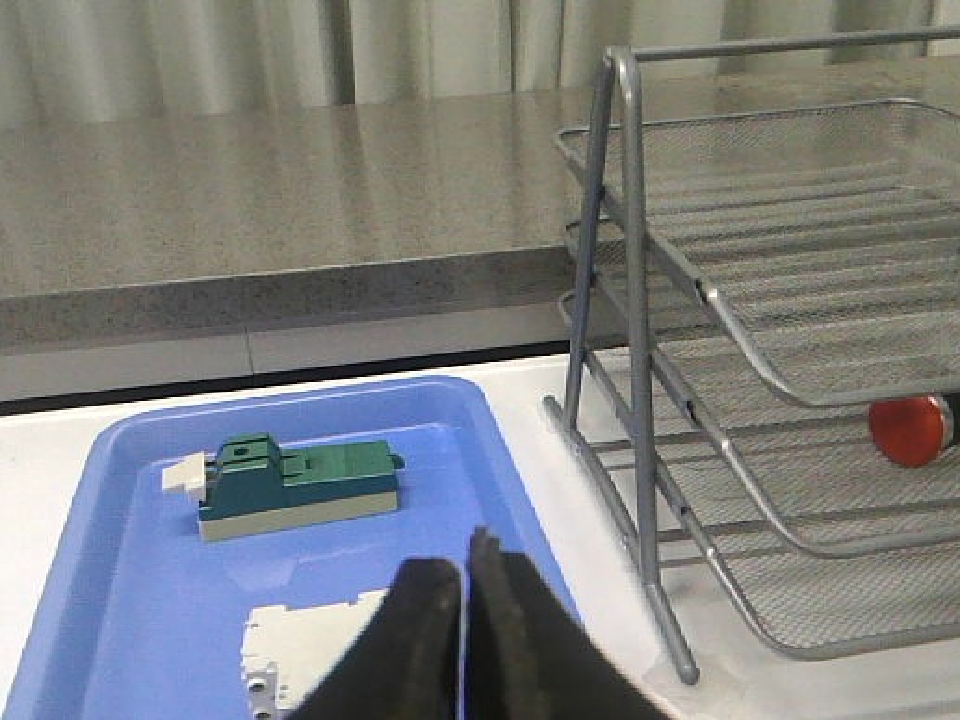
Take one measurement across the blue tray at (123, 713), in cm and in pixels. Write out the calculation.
Physical span ~ 29.1 cm
Opposite edges: (18, 670), (503, 443)
Span in pixels = sqrt((503 - 18)**2 + (670 - 443)**2) = 535 px
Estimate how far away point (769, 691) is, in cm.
43.0
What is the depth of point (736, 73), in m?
1.280
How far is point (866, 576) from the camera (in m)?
0.473
